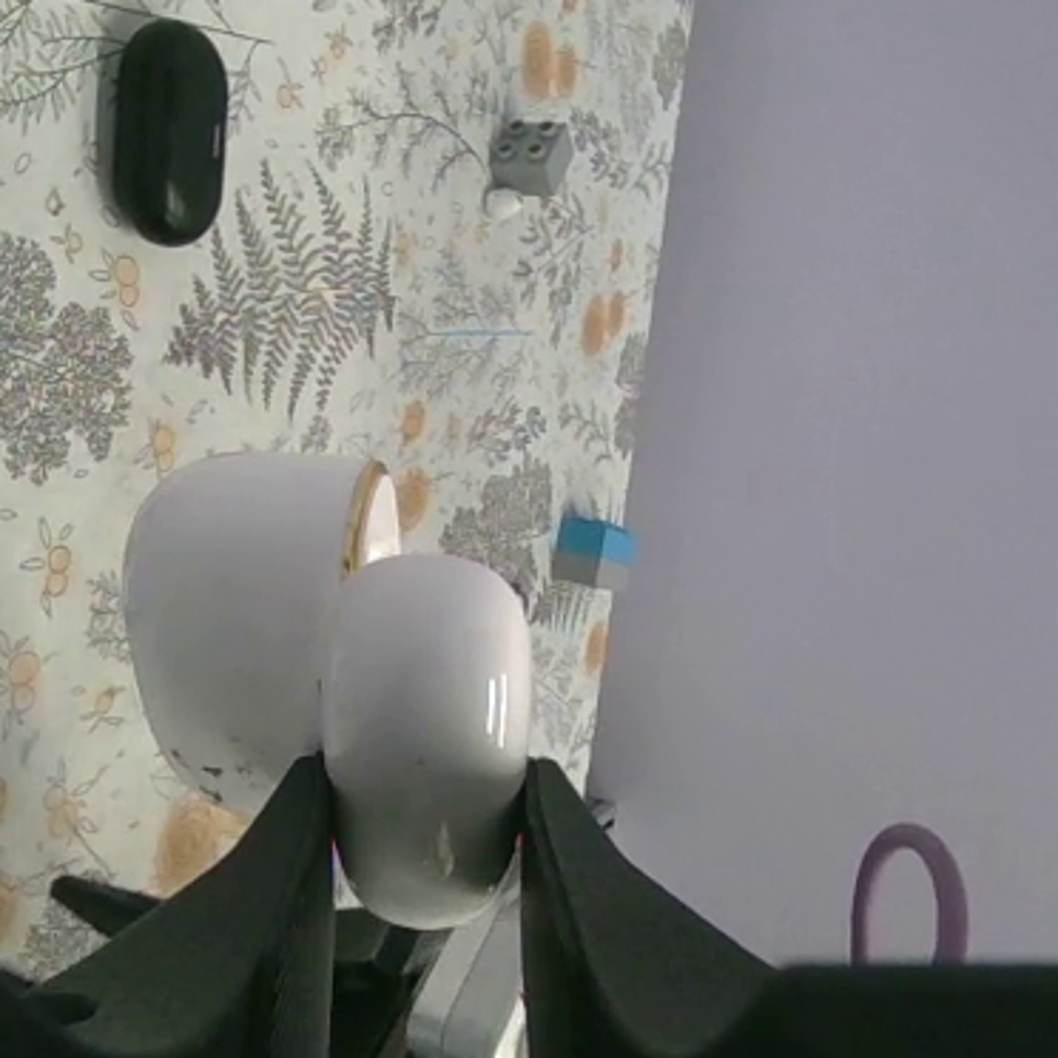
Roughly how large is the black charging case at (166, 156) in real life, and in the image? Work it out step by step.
Actual span ≈ 6.6 cm
Edges: (161, 243), (176, 22)
Apparent span = √((176 - 161)² + (243 - 22)²) = 222 px
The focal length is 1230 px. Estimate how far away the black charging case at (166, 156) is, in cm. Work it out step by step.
Depth = focal length × actual span / apparent span = 1230 × 6.6 / 222 = 36.6 cm
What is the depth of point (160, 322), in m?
0.416
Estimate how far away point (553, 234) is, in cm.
69.5
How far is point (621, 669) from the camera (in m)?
0.992
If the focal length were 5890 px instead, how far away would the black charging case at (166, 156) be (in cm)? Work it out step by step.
Depth = focal length × actual span / apparent span = 5890 × 6.6 / 222 = 175.1 cm
